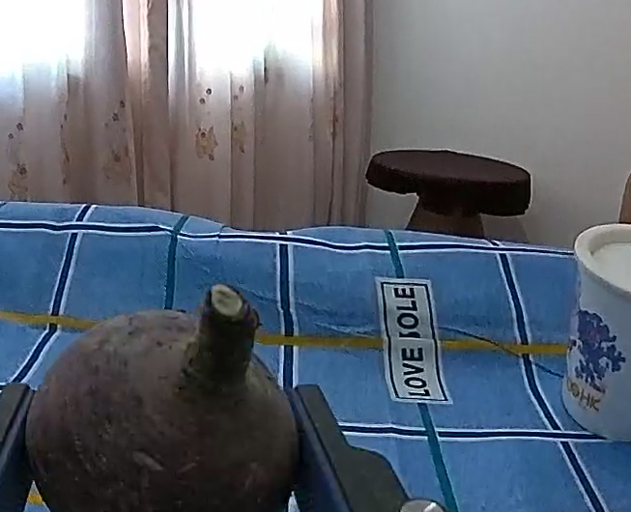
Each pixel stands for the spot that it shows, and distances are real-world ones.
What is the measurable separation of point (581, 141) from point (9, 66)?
2027 mm

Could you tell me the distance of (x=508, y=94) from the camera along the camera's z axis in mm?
2277

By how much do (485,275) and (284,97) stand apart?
1796 millimetres

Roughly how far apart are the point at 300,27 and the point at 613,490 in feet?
6.737

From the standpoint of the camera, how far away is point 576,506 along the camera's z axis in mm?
245

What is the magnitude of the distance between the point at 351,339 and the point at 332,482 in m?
0.279

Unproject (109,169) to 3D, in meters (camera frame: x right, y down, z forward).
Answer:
(-0.510, -0.218, 1.411)

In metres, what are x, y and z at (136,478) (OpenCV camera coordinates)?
(-0.025, 0.034, 0.082)

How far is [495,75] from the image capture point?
2285 mm

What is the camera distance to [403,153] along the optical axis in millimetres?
2230

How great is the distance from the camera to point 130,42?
1374 mm

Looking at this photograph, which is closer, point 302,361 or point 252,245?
point 302,361

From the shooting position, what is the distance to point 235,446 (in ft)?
0.289

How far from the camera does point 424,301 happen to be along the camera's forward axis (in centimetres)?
37.7

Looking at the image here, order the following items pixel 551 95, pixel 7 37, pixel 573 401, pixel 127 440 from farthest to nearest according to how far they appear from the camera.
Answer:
1. pixel 551 95
2. pixel 7 37
3. pixel 573 401
4. pixel 127 440

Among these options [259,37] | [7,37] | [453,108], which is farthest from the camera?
[453,108]

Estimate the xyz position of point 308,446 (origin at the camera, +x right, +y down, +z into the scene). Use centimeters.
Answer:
(0.0, 3.3, 9.9)

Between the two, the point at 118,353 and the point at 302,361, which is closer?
the point at 118,353

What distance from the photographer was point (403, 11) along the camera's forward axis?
2389 millimetres

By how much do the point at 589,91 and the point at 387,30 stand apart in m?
0.909

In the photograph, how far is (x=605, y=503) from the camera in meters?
0.246

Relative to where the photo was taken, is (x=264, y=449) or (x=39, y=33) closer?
(x=264, y=449)

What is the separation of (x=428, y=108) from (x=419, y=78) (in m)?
0.132
